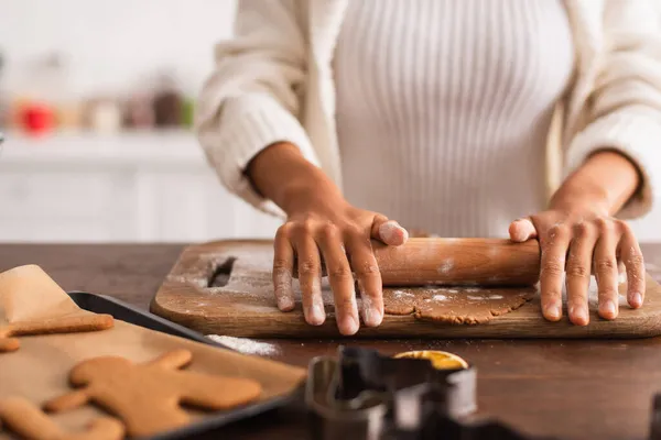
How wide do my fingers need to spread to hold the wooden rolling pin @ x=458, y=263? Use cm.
About 4.0 cm
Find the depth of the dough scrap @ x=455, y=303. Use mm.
About 1037 mm
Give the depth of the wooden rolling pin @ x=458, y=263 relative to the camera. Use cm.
About 107.9 cm
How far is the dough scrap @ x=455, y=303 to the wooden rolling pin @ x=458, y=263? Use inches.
About 2.1 in
